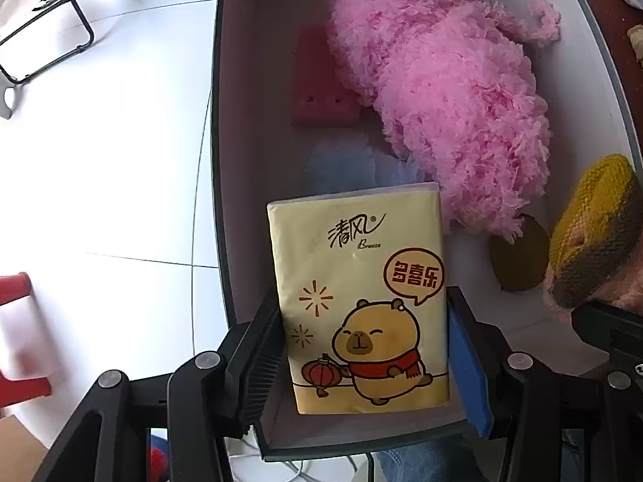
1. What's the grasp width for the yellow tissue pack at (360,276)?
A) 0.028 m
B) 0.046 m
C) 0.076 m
B
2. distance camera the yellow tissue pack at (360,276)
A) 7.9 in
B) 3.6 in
B
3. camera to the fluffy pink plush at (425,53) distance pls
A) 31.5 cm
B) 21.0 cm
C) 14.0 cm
C
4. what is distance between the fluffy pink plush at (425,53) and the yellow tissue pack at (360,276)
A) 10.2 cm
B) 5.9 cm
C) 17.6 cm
A
